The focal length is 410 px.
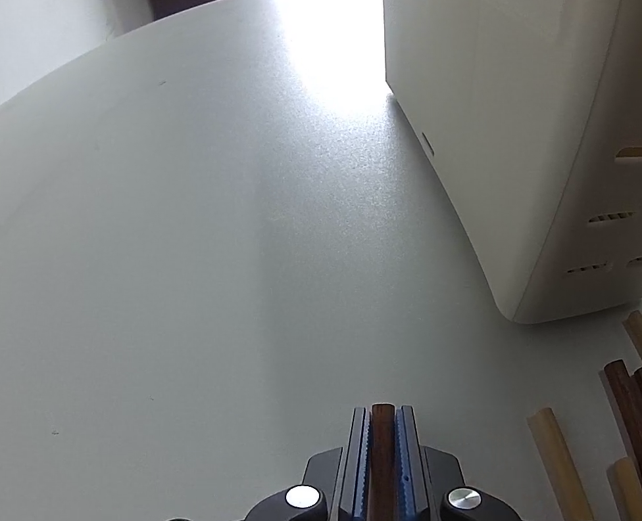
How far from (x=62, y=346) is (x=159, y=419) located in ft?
0.249

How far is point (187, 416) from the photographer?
0.135m

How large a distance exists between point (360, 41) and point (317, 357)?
0.300 metres

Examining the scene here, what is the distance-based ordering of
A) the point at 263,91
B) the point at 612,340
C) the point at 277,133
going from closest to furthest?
the point at 612,340, the point at 277,133, the point at 263,91

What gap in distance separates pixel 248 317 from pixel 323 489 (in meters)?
0.088

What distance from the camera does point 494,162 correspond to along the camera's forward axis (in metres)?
0.119

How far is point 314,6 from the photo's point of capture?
1.430 ft

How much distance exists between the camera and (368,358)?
0.453ft

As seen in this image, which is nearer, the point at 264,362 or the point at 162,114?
the point at 264,362

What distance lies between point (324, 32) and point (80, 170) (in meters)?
0.253

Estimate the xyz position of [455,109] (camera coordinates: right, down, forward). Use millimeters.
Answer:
(49, -60, 142)

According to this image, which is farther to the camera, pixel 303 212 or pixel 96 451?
pixel 303 212

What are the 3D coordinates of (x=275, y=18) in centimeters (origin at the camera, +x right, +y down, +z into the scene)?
(-6.4, -28.8, 41.7)

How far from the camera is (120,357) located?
0.156 metres

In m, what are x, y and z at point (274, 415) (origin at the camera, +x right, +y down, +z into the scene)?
(-0.017, 0.052, 0.130)

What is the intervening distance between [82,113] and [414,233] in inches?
14.61

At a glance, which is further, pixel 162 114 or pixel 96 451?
pixel 162 114

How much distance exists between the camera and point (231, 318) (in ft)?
0.520

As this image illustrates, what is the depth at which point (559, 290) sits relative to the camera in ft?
0.371

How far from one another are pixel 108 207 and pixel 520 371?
0.237 meters

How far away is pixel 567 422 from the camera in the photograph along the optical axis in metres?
0.109

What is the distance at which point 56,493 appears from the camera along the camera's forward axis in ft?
0.395

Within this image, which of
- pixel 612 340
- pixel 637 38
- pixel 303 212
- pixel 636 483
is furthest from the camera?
pixel 303 212
